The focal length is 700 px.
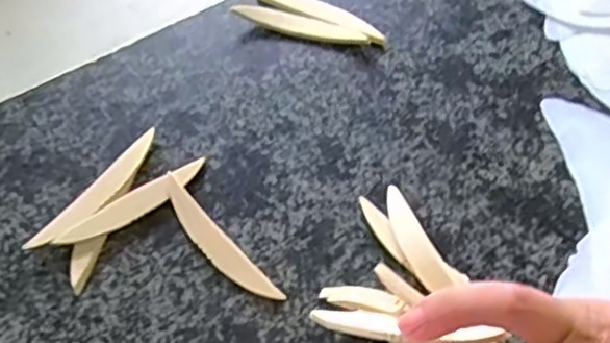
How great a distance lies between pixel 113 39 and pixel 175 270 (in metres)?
0.167

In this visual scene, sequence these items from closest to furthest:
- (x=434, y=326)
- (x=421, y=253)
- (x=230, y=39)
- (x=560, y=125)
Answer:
(x=434, y=326) < (x=421, y=253) < (x=560, y=125) < (x=230, y=39)

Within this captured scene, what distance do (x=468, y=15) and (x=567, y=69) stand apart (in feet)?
0.212

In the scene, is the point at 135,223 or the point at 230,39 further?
the point at 230,39

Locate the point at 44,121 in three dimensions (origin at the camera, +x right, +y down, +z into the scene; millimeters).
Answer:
(-142, -27, 383)

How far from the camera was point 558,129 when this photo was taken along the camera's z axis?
1.186 feet

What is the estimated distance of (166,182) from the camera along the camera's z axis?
0.351 metres

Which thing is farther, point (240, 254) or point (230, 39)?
point (230, 39)

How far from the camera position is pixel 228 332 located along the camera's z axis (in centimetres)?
32.3

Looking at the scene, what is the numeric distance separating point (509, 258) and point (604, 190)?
2.35 inches

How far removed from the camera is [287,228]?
1.136ft

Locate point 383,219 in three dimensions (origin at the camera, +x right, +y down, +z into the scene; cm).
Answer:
(3.8, 2.3, 33.9)

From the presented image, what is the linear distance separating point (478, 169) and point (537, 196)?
0.032m

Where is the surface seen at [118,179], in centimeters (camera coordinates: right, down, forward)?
(-9.5, 0.4, 35.8)

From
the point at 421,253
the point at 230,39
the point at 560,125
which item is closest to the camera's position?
the point at 421,253

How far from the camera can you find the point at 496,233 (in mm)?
339

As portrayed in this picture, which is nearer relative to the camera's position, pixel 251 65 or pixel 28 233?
pixel 28 233

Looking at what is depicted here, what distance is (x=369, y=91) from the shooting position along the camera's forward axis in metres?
0.382

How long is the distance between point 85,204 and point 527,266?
0.219 metres

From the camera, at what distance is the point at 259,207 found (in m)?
0.352

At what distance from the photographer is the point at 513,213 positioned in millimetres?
343

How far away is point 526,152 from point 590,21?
3.69 inches

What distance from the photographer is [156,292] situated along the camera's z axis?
1.097 feet
